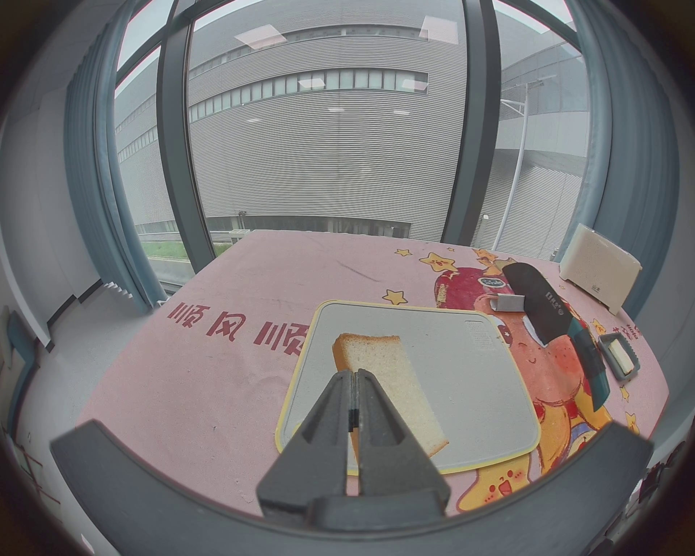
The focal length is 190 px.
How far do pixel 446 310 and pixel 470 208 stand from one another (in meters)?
0.642

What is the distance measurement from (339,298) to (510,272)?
32.4 cm

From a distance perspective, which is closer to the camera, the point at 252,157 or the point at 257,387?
the point at 257,387

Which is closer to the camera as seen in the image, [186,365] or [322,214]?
[186,365]

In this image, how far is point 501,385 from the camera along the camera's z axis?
0.527 ft

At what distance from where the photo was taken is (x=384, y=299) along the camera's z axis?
0.954ft

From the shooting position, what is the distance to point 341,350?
0.322 ft

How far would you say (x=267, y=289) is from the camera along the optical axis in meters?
0.304

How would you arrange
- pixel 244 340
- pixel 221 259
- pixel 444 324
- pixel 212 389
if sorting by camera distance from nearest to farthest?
pixel 212 389 < pixel 244 340 < pixel 444 324 < pixel 221 259

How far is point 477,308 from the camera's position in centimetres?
27.4

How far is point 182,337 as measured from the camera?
20.7cm

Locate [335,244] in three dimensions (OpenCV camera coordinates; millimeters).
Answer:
(-30, -90, 457)

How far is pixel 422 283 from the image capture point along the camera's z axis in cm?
33.1

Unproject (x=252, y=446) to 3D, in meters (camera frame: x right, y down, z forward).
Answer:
(-0.081, 0.139, 0.120)

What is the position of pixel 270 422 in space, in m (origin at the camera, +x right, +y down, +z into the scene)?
(-0.070, 0.126, 0.140)

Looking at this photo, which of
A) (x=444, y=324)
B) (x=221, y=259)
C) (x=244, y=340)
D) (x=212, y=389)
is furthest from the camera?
(x=221, y=259)

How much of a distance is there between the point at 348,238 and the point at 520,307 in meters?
0.406

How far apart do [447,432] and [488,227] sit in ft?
2.937

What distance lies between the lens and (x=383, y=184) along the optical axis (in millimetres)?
722

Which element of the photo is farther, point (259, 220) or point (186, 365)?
point (259, 220)

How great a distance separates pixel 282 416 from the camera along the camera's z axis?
5.67 inches

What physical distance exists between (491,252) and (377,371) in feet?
1.834

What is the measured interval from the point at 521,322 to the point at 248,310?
43.1 centimetres
